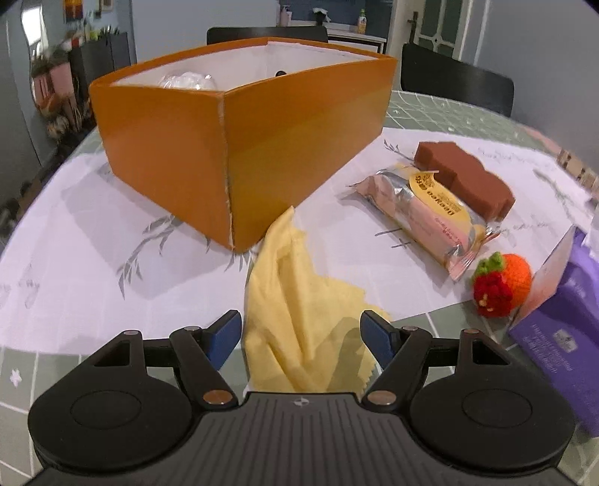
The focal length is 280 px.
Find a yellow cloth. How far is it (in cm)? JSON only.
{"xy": [303, 317], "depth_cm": 15.8}
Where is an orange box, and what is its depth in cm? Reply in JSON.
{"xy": [240, 149], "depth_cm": 14.2}
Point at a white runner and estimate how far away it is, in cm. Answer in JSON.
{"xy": [93, 243], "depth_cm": 19.3}
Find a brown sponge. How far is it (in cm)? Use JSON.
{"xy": [464, 176], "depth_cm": 24.3}
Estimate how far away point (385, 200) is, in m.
0.22
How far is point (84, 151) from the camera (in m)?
0.31
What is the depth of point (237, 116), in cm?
12.7
